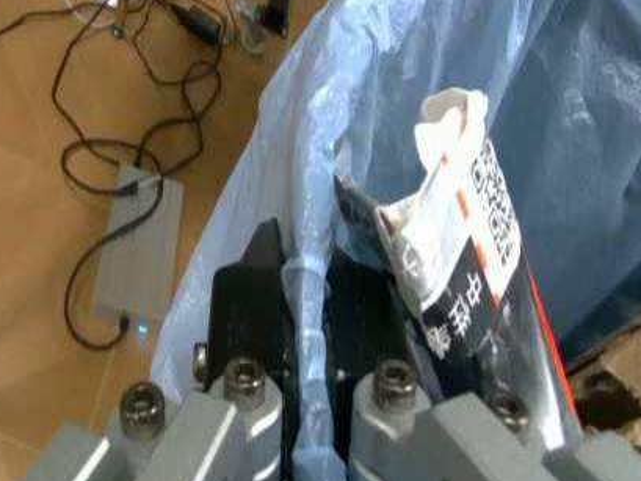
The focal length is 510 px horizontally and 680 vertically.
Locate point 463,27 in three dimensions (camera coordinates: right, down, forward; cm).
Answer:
(3.8, -4.3, 14.4)

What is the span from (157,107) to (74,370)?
1.734 ft

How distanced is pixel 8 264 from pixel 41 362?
6.21 inches

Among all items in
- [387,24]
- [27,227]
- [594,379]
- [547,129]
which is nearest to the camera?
[387,24]

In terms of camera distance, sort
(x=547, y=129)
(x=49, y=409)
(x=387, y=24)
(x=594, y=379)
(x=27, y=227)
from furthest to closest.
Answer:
1. (x=27, y=227)
2. (x=49, y=409)
3. (x=547, y=129)
4. (x=594, y=379)
5. (x=387, y=24)

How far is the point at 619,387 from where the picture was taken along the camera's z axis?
149 millimetres

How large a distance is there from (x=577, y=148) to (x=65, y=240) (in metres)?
0.92

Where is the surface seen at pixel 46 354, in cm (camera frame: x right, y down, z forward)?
(-45.9, 14.4, 80.1)

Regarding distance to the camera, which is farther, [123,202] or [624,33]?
[123,202]

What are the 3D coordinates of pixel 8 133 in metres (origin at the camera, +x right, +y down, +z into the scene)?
(-0.623, -0.161, 0.950)

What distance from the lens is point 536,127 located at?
0.604ft

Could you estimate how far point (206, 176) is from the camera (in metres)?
1.13

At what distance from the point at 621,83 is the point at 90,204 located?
96.4 centimetres

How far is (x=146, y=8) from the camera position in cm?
129.2

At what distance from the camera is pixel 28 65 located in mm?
1046

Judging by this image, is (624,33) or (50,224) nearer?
(624,33)

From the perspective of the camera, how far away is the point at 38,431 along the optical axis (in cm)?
74.4

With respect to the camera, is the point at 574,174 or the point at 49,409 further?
the point at 49,409

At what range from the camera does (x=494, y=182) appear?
3.65 inches

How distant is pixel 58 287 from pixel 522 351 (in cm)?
92.0

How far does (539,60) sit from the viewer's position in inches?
6.74

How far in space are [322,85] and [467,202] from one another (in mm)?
37

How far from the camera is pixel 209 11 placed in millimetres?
1382
